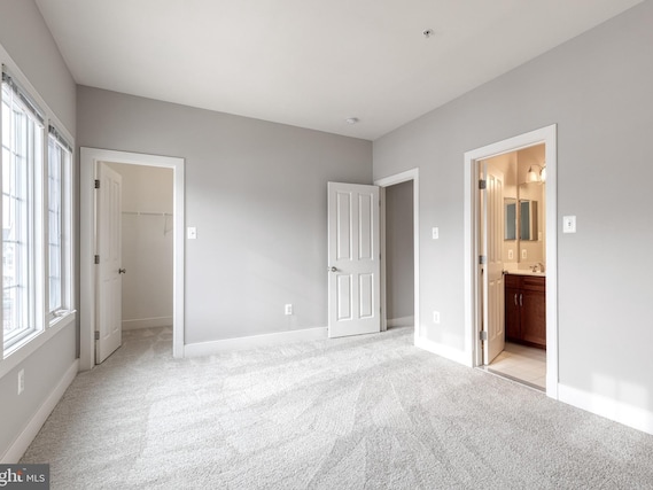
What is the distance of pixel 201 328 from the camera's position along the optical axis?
3.69 meters

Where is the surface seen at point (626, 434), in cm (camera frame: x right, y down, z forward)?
(182, 115, 200)

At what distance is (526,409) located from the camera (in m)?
2.34

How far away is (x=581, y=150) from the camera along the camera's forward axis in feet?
7.58

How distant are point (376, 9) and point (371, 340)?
11.0 feet

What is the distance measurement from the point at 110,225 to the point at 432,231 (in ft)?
11.6

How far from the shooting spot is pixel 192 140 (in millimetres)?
3690

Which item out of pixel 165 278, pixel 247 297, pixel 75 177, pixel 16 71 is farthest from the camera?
pixel 165 278

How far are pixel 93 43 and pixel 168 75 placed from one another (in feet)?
1.84

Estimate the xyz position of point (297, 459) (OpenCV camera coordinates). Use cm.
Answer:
(-15, 115, 182)

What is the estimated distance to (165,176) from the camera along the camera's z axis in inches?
201

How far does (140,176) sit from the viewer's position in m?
4.95

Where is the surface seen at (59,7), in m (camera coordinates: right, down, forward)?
(-1.69, -1.50, 2.20)

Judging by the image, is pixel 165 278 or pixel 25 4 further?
pixel 165 278

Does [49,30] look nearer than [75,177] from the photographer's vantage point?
Yes

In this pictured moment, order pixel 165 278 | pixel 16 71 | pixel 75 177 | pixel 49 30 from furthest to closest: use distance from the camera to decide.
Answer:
pixel 165 278
pixel 75 177
pixel 49 30
pixel 16 71

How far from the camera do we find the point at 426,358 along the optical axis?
11.3 feet

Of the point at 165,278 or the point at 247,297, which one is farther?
the point at 165,278

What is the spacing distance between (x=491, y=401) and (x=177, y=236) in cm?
323

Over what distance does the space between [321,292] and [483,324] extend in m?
1.93

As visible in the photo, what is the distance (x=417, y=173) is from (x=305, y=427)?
9.42 ft

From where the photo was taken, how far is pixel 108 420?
7.48 feet

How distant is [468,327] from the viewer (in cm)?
320
